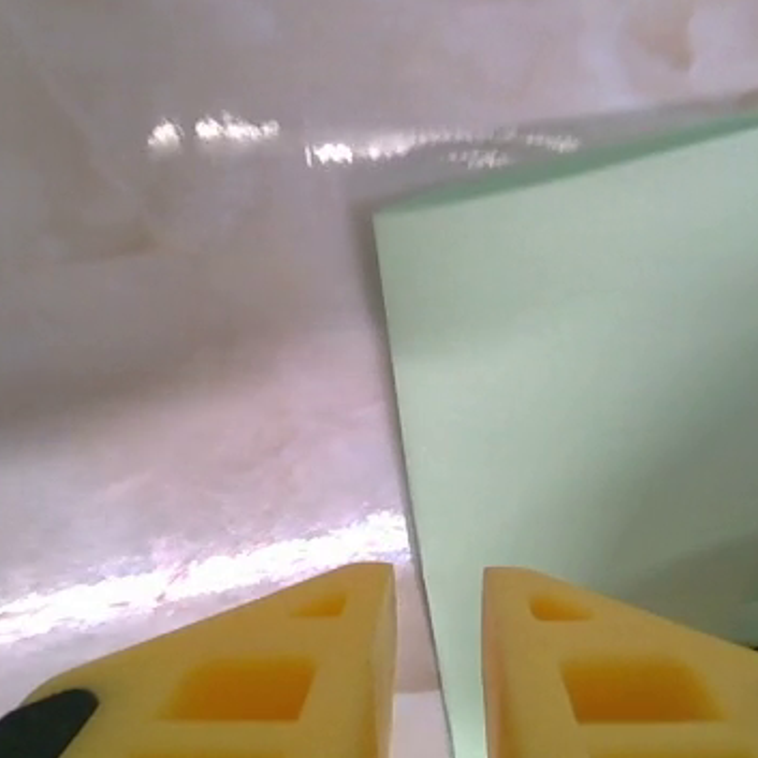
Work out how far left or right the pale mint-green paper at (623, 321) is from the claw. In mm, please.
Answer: That's 30 mm to the right.
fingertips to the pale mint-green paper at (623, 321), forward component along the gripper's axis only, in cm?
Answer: Something like 5.6 cm.
